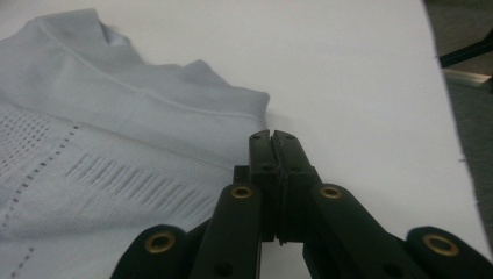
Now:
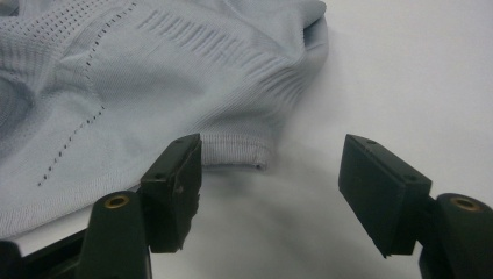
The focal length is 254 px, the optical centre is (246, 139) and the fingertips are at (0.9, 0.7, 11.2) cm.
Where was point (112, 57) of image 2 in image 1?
[36, 217]
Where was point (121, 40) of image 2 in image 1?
[46, 194]
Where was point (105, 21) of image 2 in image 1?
[26, 173]
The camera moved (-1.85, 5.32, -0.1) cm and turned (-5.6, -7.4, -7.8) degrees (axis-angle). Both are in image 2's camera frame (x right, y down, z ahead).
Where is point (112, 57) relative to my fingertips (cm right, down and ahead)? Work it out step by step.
Same point in image 1: (36, 217)
Lens distortion: small
Corrected for the turn = (36, 217) rotated by (5.6, 7.4, 7.8) degrees = (83, 161)
Parallax in y = 161 - 57 = 104 px
Pixels from centre = 161 - 139 = 22 px
Depth = (focal length × move down - pixels from centre × move ahead) / parallax = (254 × 5.32 - 22 × (-0.1)) / 104 = (1351.28 - (-2.2)) / 104 = 1353.48 / 104 = 13.0 cm
Right of the camera = (x - centre x) × depth / focal length = (112 - 246) × 13.0 / 254 = -6.9 cm
Down from the camera = (y - centre y) × depth / focal length = (57 - 139) × 13.0 / 254 = -4.2 cm
From the fingertips = (right, down, depth) - fingertips = (-6.9, -4.2, 13.0) - (0.9, 0.7, 11.2) = (-7.8, -4.9, 1.8) cm
Between the fingers? no
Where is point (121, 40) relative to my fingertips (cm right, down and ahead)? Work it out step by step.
Same point in image 1: (46, 194)
Lens distortion: small
Corrected for the turn = (46, 194) rotated by (5.6, 7.4, 7.8) degrees = (93, 142)
Parallax in y = 142 - 40 = 102 px
Pixels from centre = 142 - 139 = 3 px
Depth = (focal length × move down - pixels from centre × move ahead) / parallax = (254 × 5.32 - 3 × (-0.1)) / 102 = (1351.28 - (-0.3)) / 102 = 1351.58 / 102 = 13.3 cm
Right of the camera = (x - centre x) × depth / focal length = (121 - 246) × 13.3 / 254 = -6.5 cm
Down from the camera = (y - centre y) × depth / focal length = (40 - 139) × 13.3 / 254 = -5.2 cm
From the fingertips = (right, down, depth) - fingertips = (-6.5, -5.2, 13.3) - (0.9, 0.7, 11.2) = (-7.4, -5.9, 2.1) cm
Between the fingers? no
